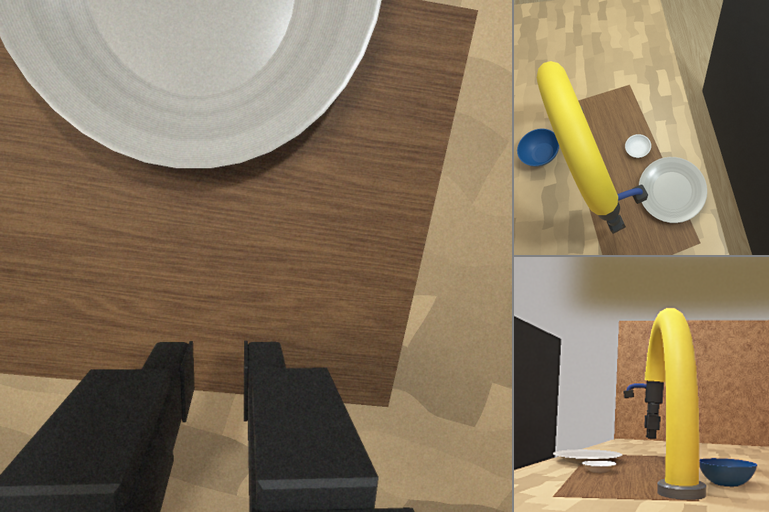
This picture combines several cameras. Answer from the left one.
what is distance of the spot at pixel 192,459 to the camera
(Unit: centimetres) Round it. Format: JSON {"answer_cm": 21}
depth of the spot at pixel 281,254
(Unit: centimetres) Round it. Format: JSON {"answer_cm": 18}
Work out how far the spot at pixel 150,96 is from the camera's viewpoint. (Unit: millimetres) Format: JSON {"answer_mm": 158}
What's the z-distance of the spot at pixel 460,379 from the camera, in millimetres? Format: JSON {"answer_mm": 206}
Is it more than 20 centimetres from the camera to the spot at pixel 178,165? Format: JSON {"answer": false}
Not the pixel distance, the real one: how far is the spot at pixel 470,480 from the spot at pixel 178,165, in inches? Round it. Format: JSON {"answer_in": 12}
